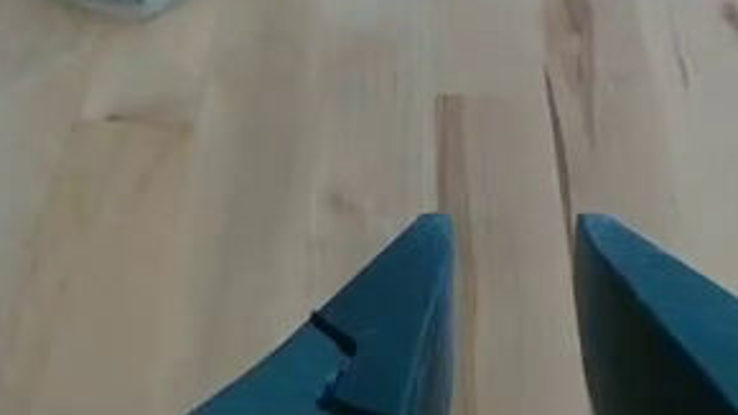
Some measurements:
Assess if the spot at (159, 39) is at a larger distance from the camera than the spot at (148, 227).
yep
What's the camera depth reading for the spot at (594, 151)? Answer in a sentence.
I'd say 11.7 inches.
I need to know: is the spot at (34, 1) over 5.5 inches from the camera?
yep
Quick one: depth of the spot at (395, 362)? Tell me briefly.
About 2.7 inches from the camera.
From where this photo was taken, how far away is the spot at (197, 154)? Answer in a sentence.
The spot at (197, 154) sits about 11.9 inches away.
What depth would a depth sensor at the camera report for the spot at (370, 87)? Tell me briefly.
Somewhere near 12.4 inches.
